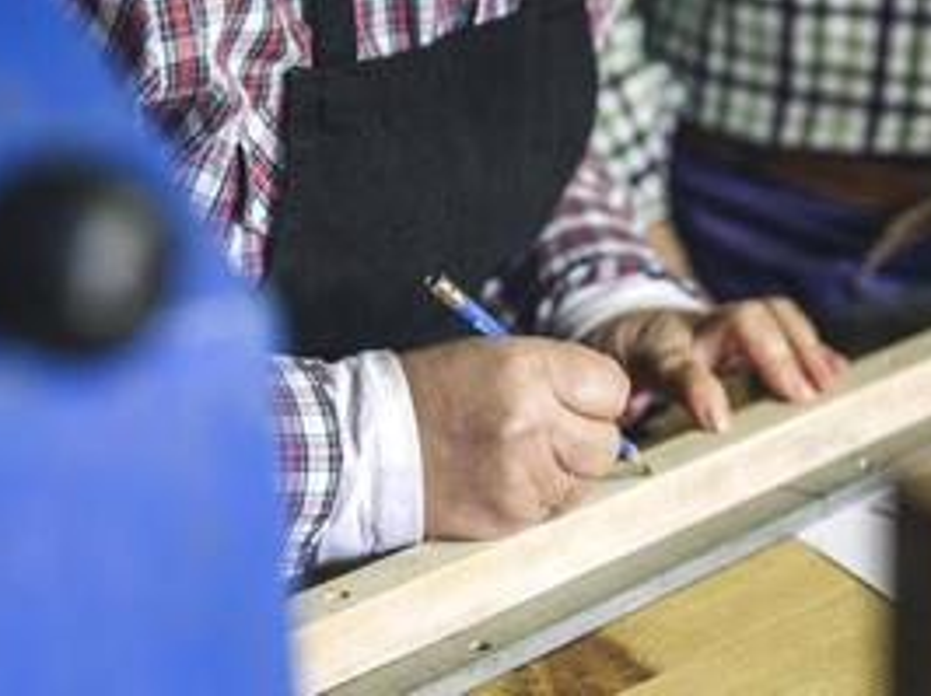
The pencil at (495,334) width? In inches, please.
0.3 in
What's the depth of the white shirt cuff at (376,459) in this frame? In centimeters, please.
142.7 cm
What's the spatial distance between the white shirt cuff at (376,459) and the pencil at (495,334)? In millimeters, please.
120 mm
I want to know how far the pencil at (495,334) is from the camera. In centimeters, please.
152.3 cm
